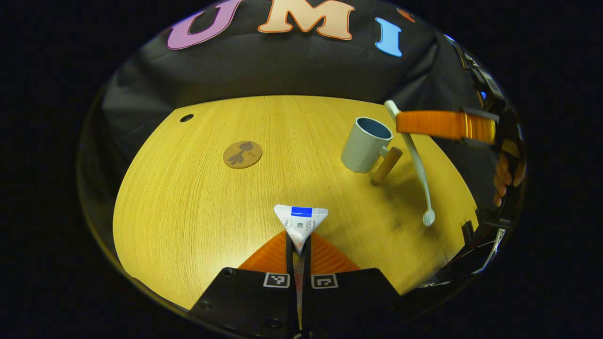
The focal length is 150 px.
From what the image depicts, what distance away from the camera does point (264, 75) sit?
0.411m

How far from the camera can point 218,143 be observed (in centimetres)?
27.0

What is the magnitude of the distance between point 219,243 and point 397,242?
25.8 centimetres

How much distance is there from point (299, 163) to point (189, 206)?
0.652 feet

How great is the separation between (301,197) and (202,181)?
0.532ft

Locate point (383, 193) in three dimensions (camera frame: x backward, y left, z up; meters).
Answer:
(-0.238, -0.147, -0.046)

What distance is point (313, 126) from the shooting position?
0.343 m

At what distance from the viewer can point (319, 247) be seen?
0.107m

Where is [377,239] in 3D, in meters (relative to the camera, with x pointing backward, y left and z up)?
(-0.177, -0.110, -0.112)

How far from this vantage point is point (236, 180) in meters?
0.219

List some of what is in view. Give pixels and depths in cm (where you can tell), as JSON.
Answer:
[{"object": "pale blue cup", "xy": [365, 143], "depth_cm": 21.9}, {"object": "wooden desktop", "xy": [188, 197], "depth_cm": 18.4}, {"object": "round brown coaster", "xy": [242, 154], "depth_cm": 25.1}, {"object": "pale toothbrush", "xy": [417, 162]}, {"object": "white toothpaste tube", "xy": [300, 221], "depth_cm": 12.5}]

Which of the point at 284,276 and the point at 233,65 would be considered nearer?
the point at 284,276

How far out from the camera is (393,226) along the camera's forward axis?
0.197m

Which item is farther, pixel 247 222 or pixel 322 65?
pixel 322 65

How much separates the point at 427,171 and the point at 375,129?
9.44 inches

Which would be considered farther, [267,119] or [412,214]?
[267,119]

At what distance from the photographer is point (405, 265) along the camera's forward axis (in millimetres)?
144

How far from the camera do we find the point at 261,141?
283mm
